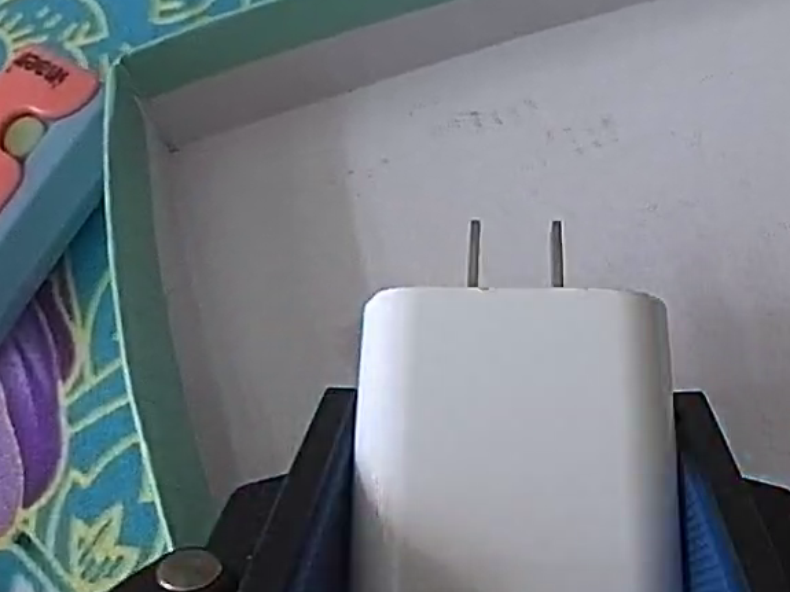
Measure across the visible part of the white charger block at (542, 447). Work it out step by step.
Physical span ≈ 3.9 cm
Opposite edges: (355, 447), (673, 447)
Apparent span = 673 − 355 = 318 px
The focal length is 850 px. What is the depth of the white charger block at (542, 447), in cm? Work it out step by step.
Depth = focal length × physical span / apparent span = 850 × 3.9 / 318 = 10.4 cm
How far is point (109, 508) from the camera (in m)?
0.137
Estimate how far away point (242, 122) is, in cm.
17.6
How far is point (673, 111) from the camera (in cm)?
18.2
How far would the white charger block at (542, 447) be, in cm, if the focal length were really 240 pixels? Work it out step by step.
Depth = focal length × physical span / apparent span = 240 × 3.9 / 318 = 2.9 cm
